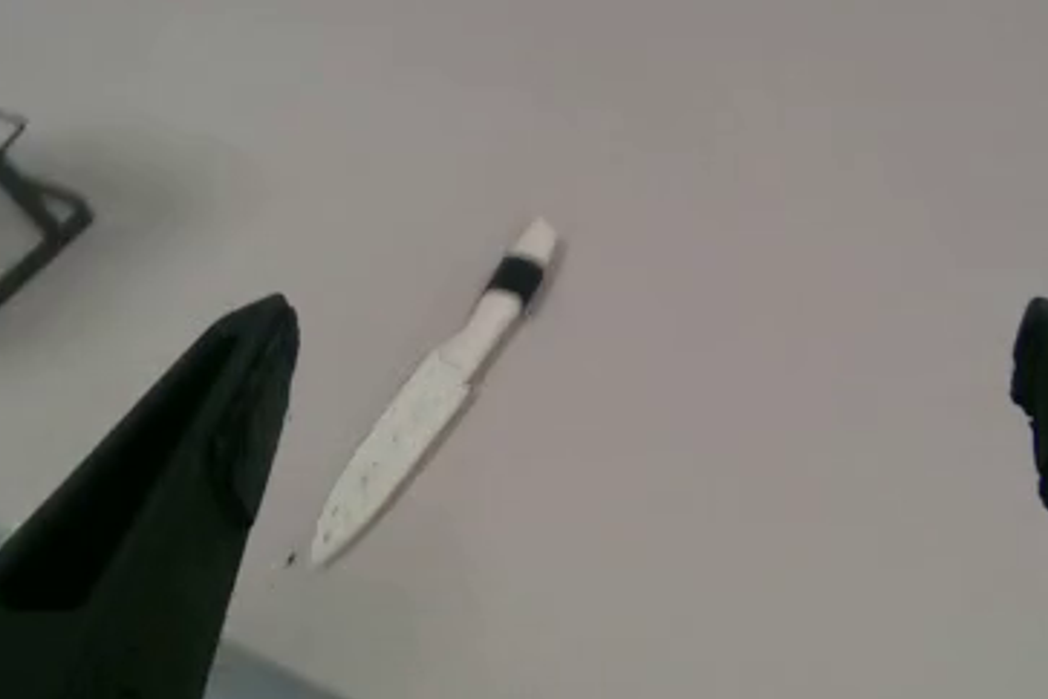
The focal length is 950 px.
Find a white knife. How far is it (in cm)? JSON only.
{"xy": [437, 391], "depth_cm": 41.9}
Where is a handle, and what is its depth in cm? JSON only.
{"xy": [521, 275], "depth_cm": 44.7}
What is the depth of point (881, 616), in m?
0.371
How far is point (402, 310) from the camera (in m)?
0.457
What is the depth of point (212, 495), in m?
0.095
